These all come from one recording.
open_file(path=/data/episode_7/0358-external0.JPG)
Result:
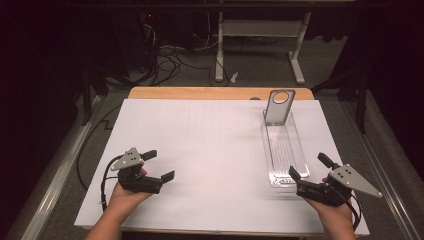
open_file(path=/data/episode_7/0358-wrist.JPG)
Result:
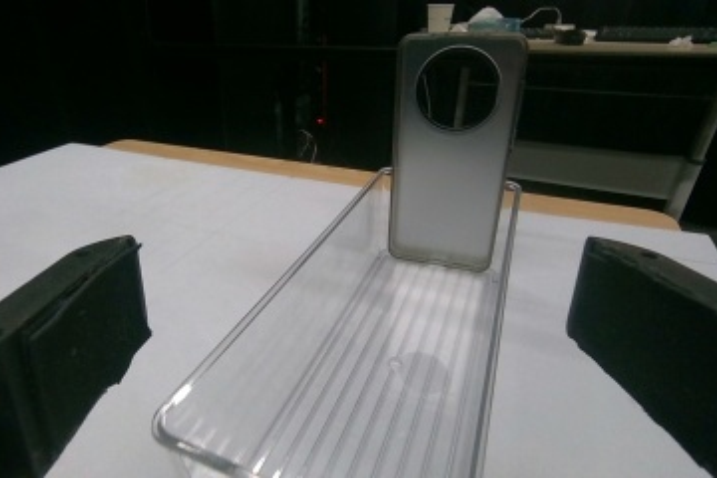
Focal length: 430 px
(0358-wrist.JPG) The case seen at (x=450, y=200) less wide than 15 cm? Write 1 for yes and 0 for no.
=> 1
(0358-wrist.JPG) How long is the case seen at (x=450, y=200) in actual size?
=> 16.7 cm.
